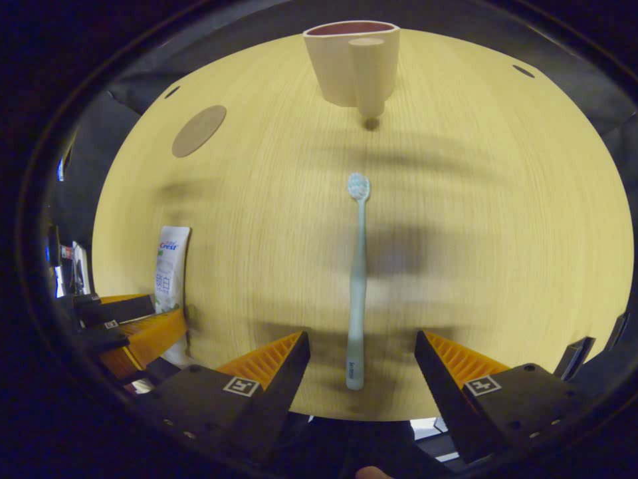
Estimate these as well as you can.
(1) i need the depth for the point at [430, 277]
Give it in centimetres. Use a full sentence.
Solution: The point at [430, 277] appears at a camera distance of 12.7 centimetres.
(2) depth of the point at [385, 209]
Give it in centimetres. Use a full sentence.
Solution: Measured from the camera, the point at [385, 209] is 14.0 centimetres away.
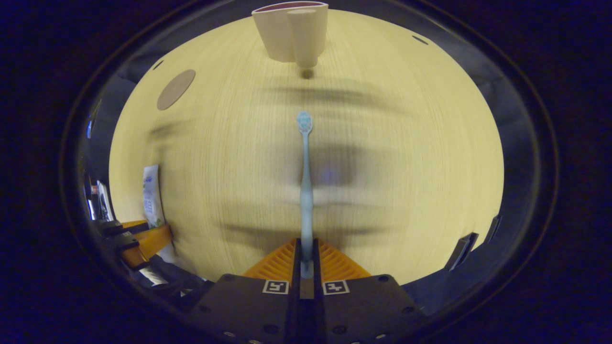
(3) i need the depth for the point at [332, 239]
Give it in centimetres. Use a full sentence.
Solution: The point at [332, 239] appears at a camera distance of 12.9 centimetres.
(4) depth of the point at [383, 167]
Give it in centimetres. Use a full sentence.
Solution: Measured from the camera, the point at [383, 167] is 12.8 centimetres away.
